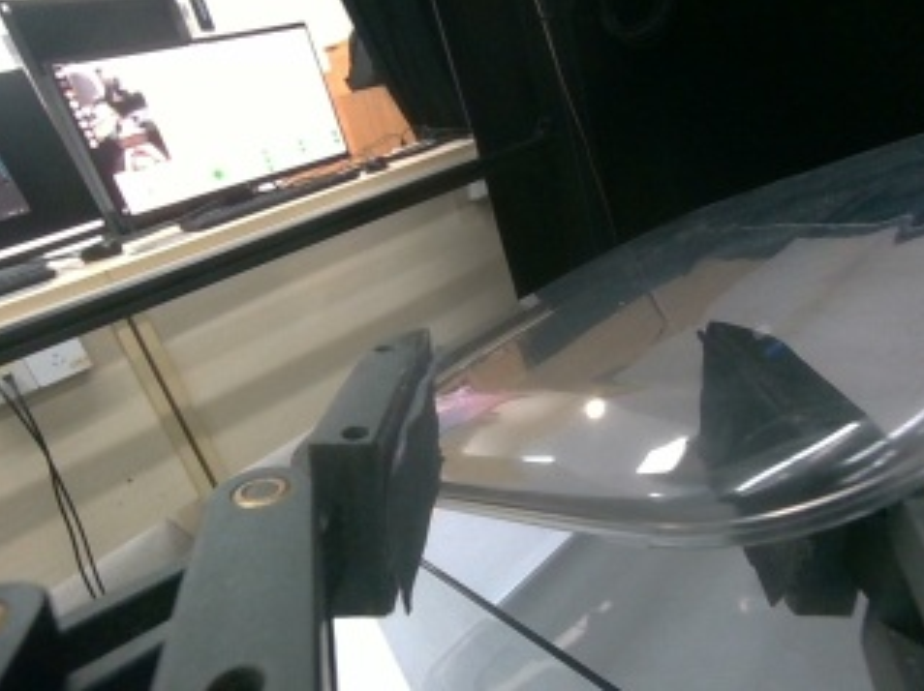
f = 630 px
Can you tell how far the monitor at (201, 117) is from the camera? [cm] 149.1
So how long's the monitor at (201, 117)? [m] 0.595
